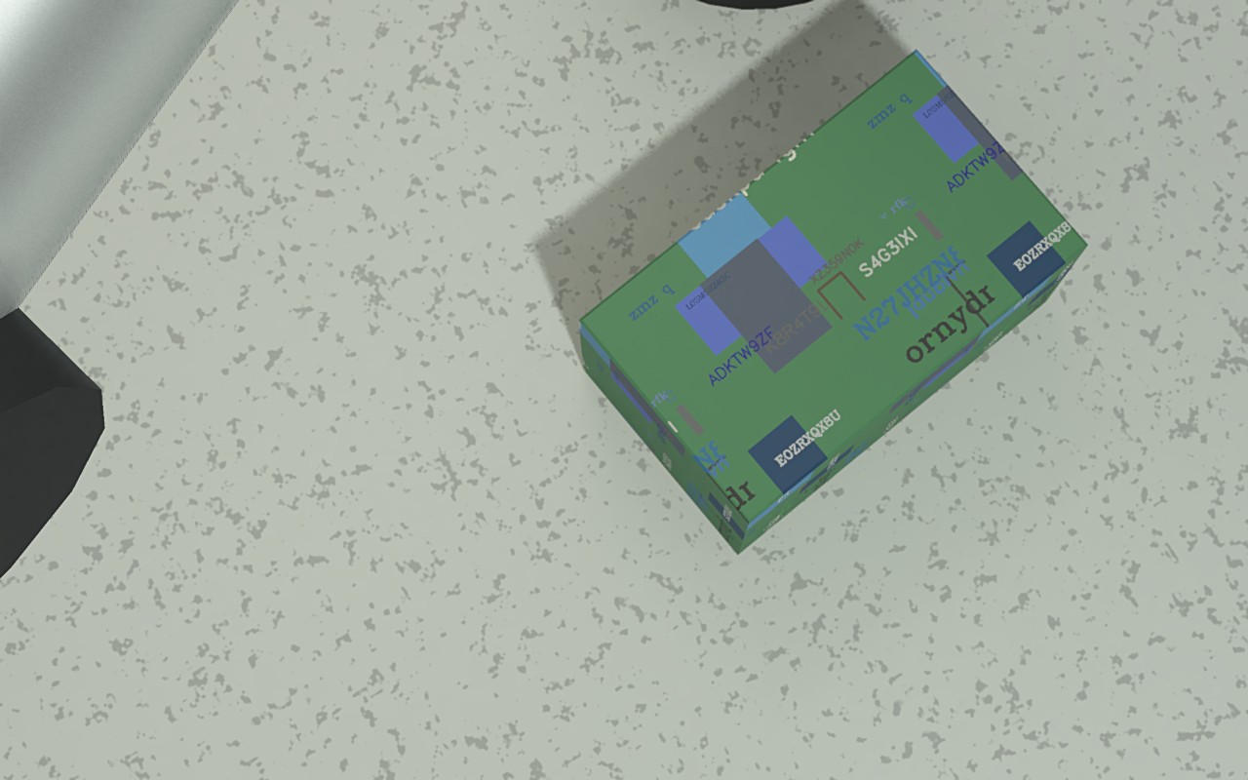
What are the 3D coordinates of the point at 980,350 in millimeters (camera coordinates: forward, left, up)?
(733, -102, 11)

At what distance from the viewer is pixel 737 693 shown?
73.5 centimetres

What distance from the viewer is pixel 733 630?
73.8 cm

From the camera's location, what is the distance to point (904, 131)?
68.9 cm

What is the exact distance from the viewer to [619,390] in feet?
2.329

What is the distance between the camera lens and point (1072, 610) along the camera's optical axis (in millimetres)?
738

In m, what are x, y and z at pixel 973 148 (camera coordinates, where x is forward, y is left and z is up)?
(0.688, -0.093, 0.065)

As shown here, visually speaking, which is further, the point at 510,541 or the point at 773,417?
the point at 510,541

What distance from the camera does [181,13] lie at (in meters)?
0.381

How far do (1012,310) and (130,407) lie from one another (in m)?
0.257

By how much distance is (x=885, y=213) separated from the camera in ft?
2.246

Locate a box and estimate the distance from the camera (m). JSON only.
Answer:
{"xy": [827, 300], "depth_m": 0.680}

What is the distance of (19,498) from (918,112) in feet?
1.096

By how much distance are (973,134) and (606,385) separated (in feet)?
0.412

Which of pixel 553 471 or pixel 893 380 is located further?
pixel 553 471

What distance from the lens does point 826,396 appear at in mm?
676

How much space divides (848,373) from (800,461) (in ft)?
0.087
